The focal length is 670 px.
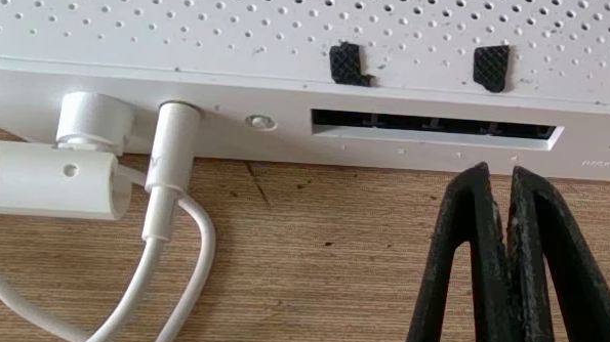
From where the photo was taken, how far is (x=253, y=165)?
16.6cm

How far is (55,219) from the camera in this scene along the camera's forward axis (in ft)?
0.532

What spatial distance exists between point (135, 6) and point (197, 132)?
2.7cm

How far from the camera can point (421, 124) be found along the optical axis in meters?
0.148

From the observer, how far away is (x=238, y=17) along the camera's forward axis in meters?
0.139

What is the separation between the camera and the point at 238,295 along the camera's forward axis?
152mm

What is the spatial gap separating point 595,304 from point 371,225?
7.4 cm

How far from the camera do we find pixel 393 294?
0.493 feet

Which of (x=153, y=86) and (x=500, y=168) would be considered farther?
(x=500, y=168)

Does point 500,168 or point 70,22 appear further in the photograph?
point 500,168

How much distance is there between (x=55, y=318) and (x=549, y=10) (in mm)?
121

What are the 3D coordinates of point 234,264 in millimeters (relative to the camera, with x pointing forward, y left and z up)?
(155, 15, -22)

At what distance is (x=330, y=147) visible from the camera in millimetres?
155

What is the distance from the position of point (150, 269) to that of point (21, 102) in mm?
48

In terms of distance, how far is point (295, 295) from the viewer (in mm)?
151

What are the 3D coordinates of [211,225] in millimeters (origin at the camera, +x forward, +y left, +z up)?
(158, 20, -13)

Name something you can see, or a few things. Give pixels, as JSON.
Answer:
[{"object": "thin white cord", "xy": [166, 178]}]
